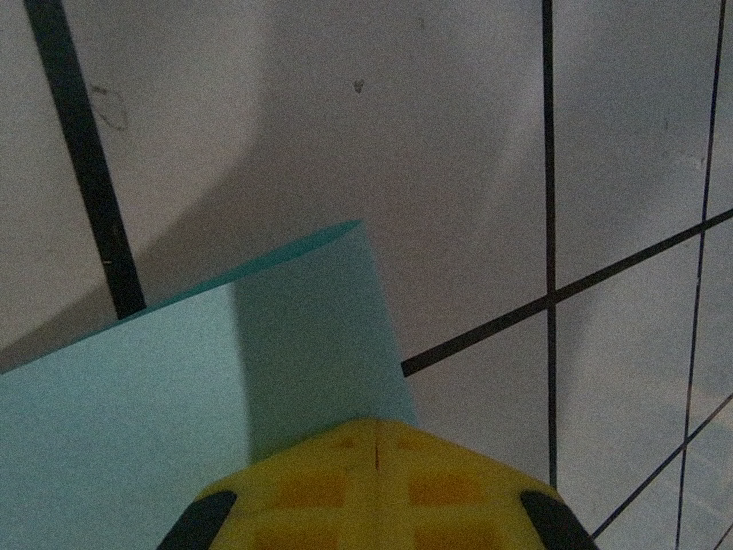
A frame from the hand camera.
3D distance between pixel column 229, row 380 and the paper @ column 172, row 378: 0.9 centimetres
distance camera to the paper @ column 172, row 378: 6.7 centimetres
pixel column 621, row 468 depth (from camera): 16.9 centimetres
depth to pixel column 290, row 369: 7.8 centimetres
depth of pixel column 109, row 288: 6.3 centimetres
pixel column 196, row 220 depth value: 6.8 centimetres
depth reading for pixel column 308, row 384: 8.1 centimetres
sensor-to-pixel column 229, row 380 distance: 7.2 centimetres
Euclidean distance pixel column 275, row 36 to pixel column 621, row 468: 18.5 centimetres
